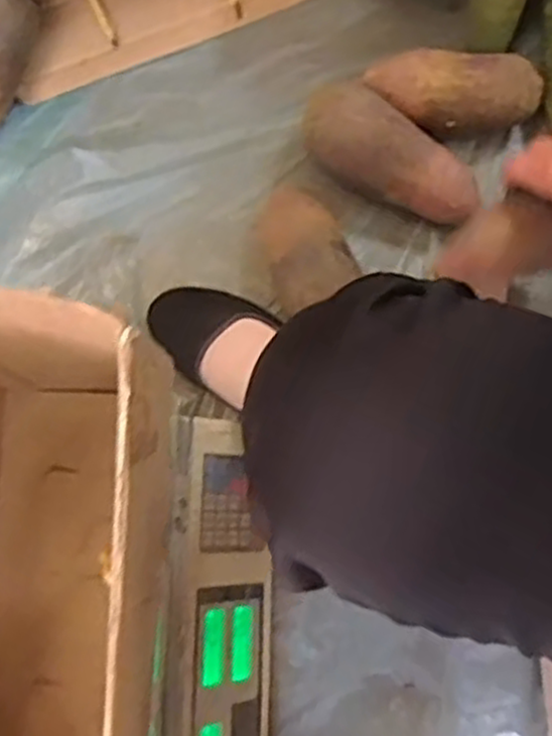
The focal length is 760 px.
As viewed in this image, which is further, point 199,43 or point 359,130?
point 199,43

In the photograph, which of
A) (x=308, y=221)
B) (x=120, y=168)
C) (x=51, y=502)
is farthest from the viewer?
(x=120, y=168)

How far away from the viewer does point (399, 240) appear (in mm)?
726

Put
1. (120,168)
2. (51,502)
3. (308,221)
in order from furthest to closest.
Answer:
1. (120,168)
2. (308,221)
3. (51,502)

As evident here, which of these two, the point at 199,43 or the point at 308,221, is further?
the point at 199,43

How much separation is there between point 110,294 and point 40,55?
25.7 centimetres

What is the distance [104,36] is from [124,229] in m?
0.200

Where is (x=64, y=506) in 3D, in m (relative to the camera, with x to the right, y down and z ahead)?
(-0.160, 0.105, 0.576)

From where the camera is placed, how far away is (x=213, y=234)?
0.724 meters

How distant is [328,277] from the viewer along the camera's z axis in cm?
65.5

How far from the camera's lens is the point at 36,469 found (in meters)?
0.565

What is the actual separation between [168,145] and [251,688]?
0.493 metres

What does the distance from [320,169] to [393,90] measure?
3.81 inches

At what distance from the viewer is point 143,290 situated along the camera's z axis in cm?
71.2

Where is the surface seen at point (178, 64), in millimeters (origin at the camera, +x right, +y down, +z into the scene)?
(-97, -304, 746)

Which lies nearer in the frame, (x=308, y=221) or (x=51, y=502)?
(x=51, y=502)

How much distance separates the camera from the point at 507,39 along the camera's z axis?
2.339 ft

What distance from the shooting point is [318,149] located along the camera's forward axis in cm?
68.5

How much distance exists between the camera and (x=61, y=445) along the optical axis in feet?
1.885

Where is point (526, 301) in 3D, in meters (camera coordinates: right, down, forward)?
(0.226, -0.060, 0.704)

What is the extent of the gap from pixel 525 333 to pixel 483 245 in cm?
34.9

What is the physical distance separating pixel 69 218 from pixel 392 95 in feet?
1.049

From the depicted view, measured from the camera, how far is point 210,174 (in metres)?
0.731
